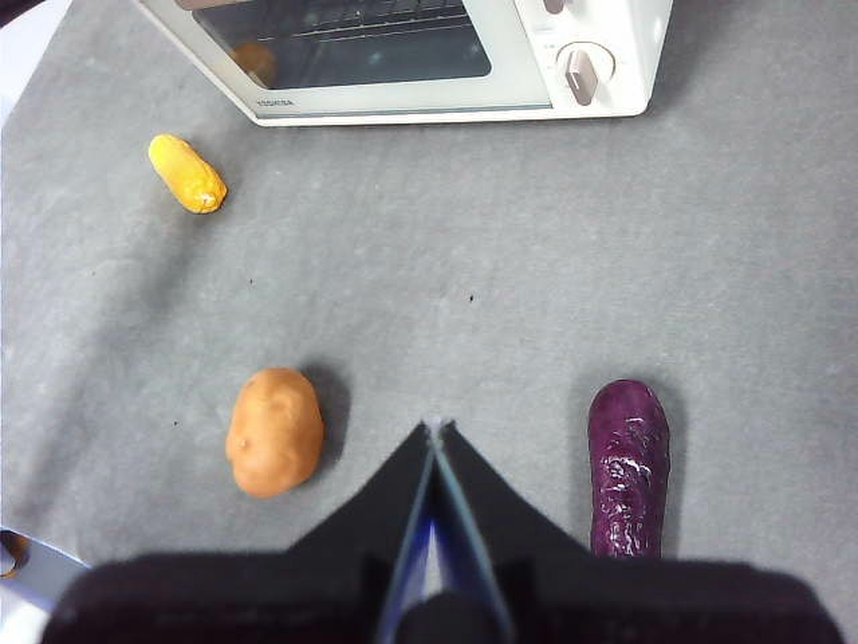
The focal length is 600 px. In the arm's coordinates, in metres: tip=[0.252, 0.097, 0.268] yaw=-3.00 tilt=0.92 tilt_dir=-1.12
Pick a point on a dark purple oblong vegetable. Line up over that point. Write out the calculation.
Dark purple oblong vegetable: at (630, 436)
Going straight down, the gripper lands at: (603, 564)
Error right in the picture ≈ 0.027 m
Error up in the picture ≈ 0.058 m
Picture right, in the arm's axes = (cos(yaw), sin(yaw)) = (cos(-3.00), sin(-3.00)) = (-0.990, -0.141)
Picture up, in the arm's axes = (-sin(yaw), cos(yaw)) = (0.141, -0.990)
Move = error right * picture right + error up * picture up = 0.027 * (-0.990, -0.141) + 0.058 * (0.141, -0.990) = (-0.019, -0.061) m
Target = tip + move = (0.252, 0.097) + (-0.019, -0.061) = (0.233, 0.036) m
Distance to move = sqrt((-0.019)^2 + (-0.061)^2) = 0.064 m
Lined up before the move (within 0.02 m)? 0.064 >= 0.02, so no
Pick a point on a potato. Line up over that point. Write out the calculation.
Potato: at (275, 435)
Going straight down, the gripper lands at: (603, 564)
Error right in the picture ≈ -0.198 m
Error up in the picture ≈ 0.081 m
Picture right, in the arm's axes = (cos(yaw), sin(yaw)) = (cos(-3.00), sin(-3.00)) = (-0.990, -0.141)
Picture up, in the arm's axes = (-sin(yaw), cos(yaw)) = (0.141, -0.990)
Move = error right * picture right + error up * picture up = -0.198 * (-0.990, -0.141) + 0.081 * (0.141, -0.990) = (0.207, -0.052) m
Target = tip + move = (0.252, 0.097) + (0.207, -0.052) = (0.459, 0.045) m
Distance to move = sqrt(0.207^2 + (-0.052)^2) = 0.213 m
Lined up before the move (within 0.02 m)? 0.213 >= 0.02, so no
